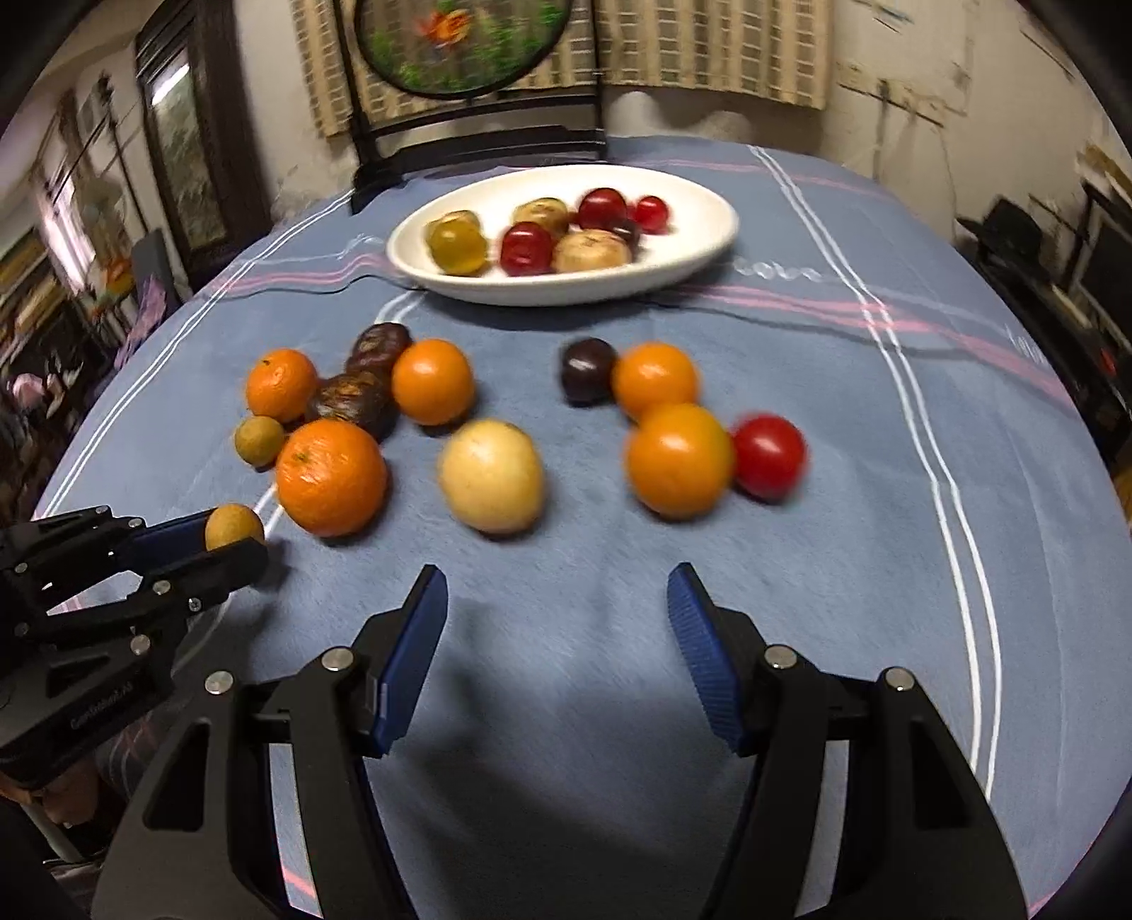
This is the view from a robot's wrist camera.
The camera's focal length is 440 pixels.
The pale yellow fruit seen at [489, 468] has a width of 4 cm.
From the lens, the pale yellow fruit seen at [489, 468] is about 14 cm away.
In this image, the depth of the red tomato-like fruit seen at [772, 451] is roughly 14 cm.
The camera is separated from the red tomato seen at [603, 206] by 26 cm.
